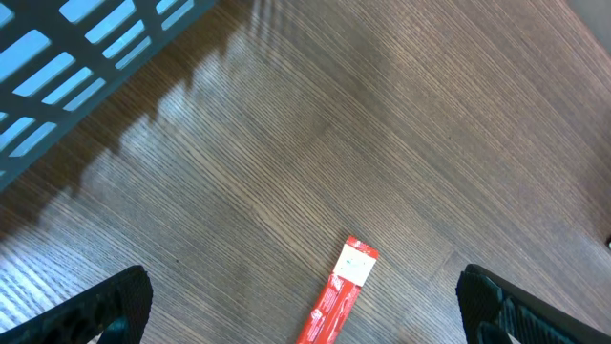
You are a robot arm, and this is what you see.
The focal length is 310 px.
Teleop check — nudging the hand 0.06 m forward, would it still be short of the red packet at pixel [357, 259]? Answer: yes
How much left-right adjustment before the fingers are lined up with the red packet at pixel [357, 259]? Answer: 0.044 m to the right, roughly.
